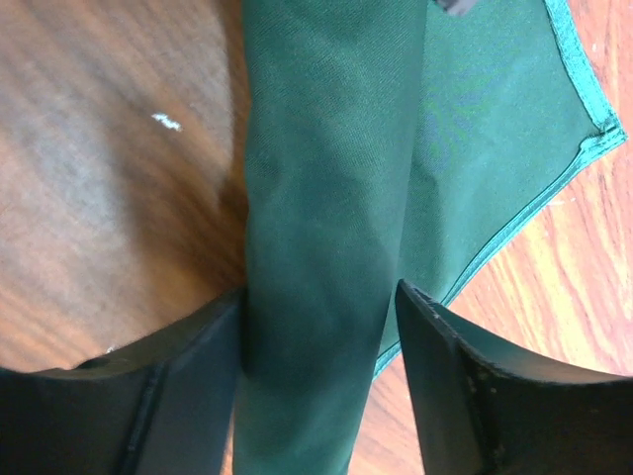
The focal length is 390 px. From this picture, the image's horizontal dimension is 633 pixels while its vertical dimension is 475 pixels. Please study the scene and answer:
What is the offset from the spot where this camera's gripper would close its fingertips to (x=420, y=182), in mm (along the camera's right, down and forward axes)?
(40, -42, 6)

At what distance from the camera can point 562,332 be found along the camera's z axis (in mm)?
224

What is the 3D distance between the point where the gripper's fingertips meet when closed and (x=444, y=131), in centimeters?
7.8

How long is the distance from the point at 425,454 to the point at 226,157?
10.9 cm

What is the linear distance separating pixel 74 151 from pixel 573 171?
20.0cm

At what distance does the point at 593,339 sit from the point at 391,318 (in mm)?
154

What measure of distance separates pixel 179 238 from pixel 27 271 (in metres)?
0.049

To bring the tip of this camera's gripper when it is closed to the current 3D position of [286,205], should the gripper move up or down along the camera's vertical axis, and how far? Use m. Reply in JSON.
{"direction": "up", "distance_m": 0.030}

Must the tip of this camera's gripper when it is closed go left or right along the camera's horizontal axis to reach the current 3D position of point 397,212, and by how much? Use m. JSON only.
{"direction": "right", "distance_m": 0.026}

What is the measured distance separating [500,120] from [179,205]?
129mm

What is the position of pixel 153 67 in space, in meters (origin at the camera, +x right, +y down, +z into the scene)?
(-0.051, -0.052, 0.114)

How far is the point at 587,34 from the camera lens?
0.153 metres

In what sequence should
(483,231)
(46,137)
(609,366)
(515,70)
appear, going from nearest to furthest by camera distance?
(46,137) < (515,70) < (483,231) < (609,366)

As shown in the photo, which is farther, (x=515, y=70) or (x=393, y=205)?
(x=515, y=70)

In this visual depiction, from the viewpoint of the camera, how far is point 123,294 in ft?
0.454

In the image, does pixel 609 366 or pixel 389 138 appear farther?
pixel 609 366

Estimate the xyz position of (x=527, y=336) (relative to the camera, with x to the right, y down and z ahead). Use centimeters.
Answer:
(11.4, 5.2, 21.6)

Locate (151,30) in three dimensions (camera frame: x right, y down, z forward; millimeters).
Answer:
(-50, -61, 111)

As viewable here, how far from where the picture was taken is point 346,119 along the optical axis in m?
0.111

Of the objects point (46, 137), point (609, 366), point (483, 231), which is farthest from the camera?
point (609, 366)

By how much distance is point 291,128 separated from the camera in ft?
0.373

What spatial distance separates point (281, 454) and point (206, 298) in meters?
0.064

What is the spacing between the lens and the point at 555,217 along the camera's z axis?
0.612ft

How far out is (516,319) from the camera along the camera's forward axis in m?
0.207

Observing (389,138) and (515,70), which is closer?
(389,138)

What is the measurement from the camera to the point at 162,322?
14.7 centimetres

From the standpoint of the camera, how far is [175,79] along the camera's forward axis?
4.62 inches
